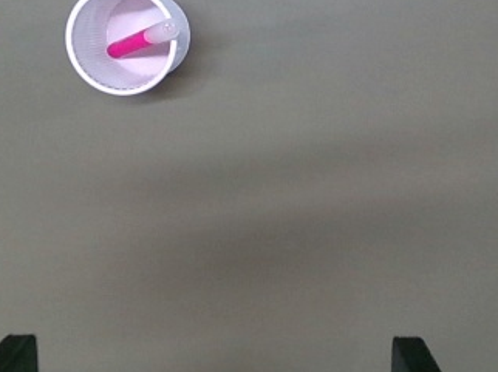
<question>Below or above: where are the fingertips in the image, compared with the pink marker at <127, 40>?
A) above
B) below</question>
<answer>B</answer>
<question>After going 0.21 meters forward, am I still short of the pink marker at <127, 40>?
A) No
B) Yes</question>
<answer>B</answer>
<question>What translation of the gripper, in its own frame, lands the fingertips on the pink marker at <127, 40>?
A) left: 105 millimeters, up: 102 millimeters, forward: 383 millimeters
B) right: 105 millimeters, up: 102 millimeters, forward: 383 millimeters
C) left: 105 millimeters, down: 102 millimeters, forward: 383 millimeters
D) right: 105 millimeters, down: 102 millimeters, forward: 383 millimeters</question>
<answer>A</answer>
